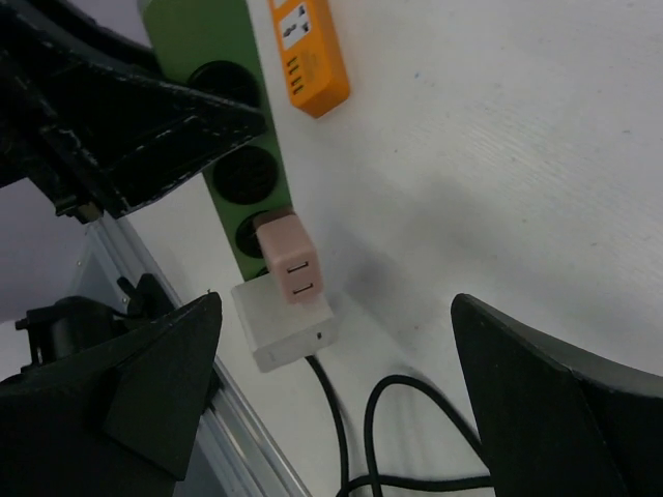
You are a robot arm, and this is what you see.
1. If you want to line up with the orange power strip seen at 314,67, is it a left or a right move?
left
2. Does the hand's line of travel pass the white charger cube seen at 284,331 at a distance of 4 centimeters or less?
No.
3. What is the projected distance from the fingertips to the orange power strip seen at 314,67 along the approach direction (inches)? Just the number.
10.8
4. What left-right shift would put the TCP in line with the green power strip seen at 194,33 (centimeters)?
6.2 to the left
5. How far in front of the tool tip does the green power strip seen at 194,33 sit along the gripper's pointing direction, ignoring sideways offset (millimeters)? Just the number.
104
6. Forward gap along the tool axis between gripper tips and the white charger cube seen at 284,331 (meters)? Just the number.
0.038
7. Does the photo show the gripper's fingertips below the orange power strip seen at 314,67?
Yes.
